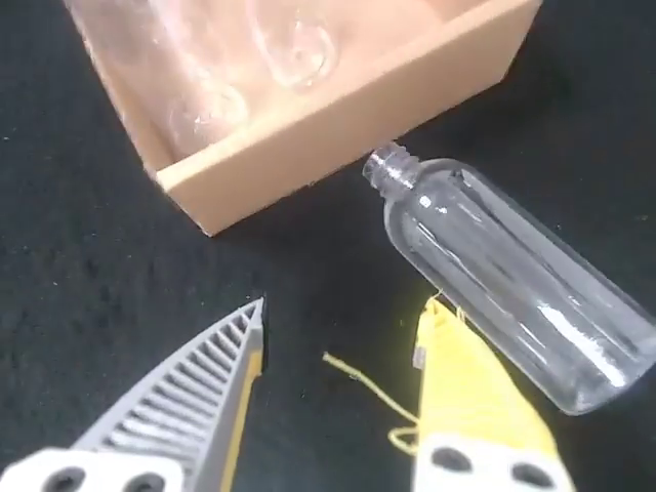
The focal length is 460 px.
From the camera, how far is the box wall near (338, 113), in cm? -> approximately 16.3 centimetres
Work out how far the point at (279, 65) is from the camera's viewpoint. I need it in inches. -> approximately 9.5 inches
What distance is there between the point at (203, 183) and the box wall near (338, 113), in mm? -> approximately 53 millimetres
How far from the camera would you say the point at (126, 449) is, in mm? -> approximately 78 millimetres
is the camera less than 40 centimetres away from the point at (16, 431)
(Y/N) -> Y
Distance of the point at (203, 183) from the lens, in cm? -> approximately 15.7 centimetres
